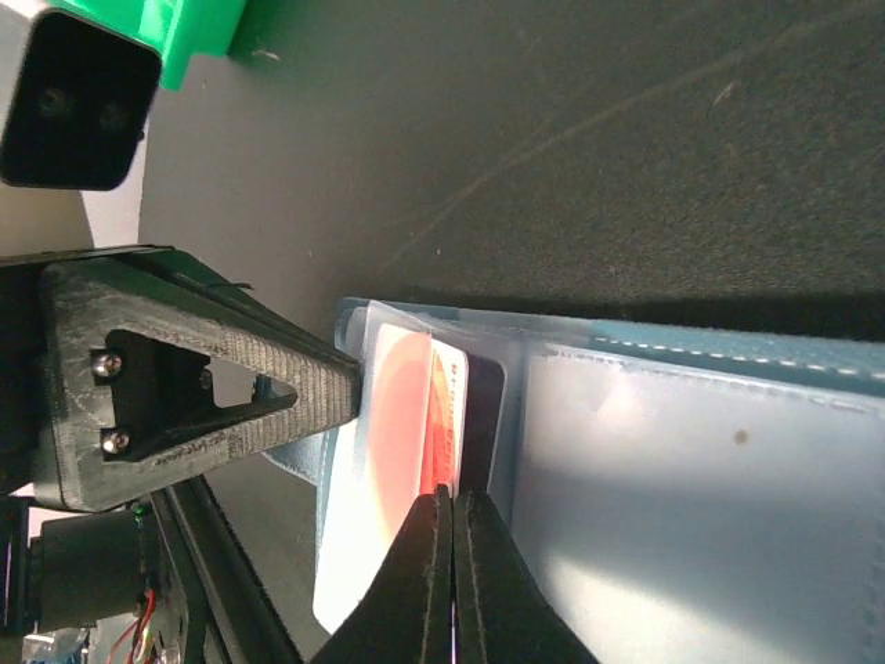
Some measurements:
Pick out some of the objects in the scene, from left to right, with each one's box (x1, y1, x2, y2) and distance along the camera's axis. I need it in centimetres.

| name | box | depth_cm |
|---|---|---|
| white and red card | [314, 324, 469, 632] | 12.4 |
| black card | [459, 354, 505, 492] | 10.7 |

